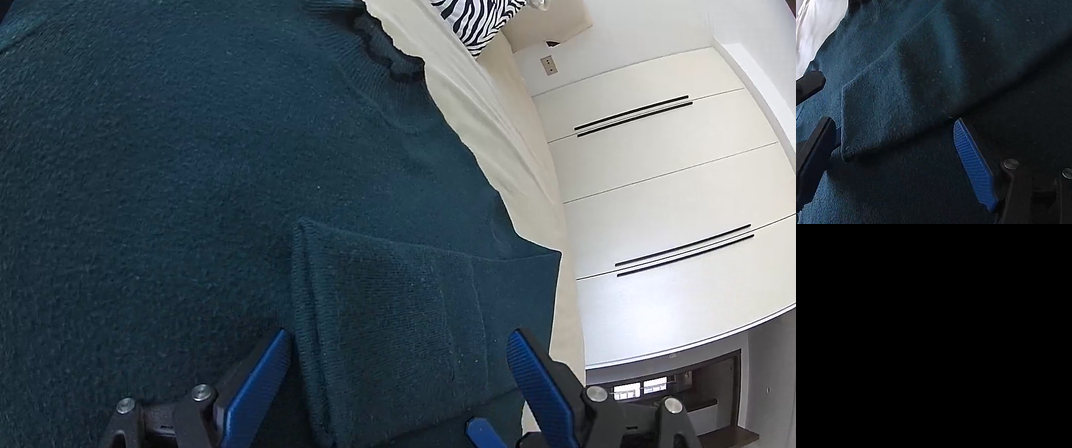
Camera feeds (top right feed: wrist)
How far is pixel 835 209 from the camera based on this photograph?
20.3 centimetres

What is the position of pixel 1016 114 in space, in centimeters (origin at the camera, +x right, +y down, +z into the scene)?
(4.9, 0.3, 12.0)

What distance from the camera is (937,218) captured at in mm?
132

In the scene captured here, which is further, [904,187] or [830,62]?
[830,62]

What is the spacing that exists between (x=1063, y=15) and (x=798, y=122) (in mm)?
423

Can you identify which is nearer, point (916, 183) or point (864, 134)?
point (916, 183)

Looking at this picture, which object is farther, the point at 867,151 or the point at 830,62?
the point at 830,62

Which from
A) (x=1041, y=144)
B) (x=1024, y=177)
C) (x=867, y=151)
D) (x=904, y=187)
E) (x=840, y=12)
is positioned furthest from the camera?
(x=840, y=12)

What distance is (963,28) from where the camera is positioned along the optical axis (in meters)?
0.16

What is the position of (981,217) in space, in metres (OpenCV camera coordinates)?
(0.030, 0.064, 0.115)

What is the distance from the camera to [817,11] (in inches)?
24.57

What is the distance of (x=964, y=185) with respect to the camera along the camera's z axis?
0.13m

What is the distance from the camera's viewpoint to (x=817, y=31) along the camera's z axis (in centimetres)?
50.9

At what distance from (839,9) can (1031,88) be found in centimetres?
47.6

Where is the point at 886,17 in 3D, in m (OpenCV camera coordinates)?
(-0.059, -0.120, 0.250)

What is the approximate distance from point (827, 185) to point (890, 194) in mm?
114

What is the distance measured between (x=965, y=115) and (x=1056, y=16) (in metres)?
0.09

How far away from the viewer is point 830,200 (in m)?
0.21

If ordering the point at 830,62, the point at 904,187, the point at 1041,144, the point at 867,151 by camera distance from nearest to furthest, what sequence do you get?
the point at 1041,144 < the point at 904,187 < the point at 867,151 < the point at 830,62

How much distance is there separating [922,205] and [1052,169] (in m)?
0.09

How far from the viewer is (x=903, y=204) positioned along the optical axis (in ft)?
0.50

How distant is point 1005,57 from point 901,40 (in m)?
0.12

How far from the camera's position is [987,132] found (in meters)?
0.13
